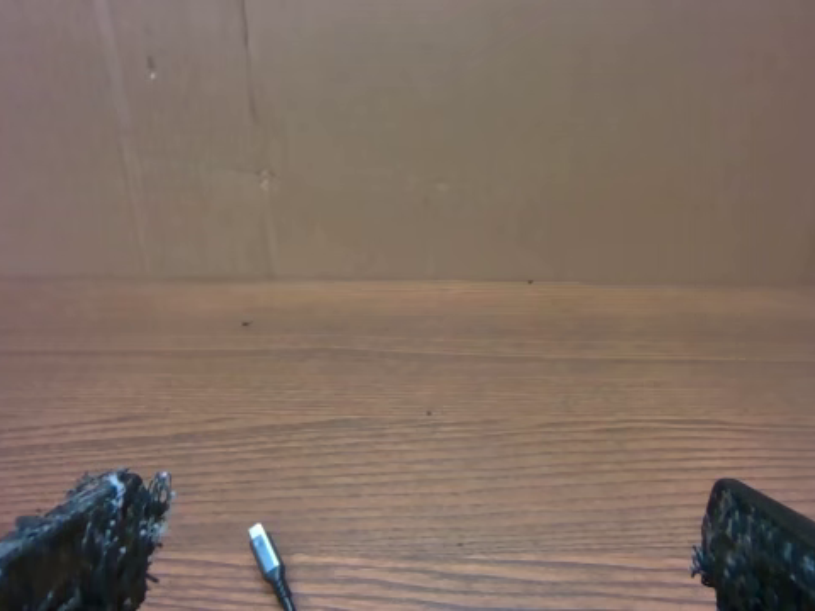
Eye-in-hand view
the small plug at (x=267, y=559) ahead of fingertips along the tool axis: 13.6 centimeters
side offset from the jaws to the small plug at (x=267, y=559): 9.2 centimeters left
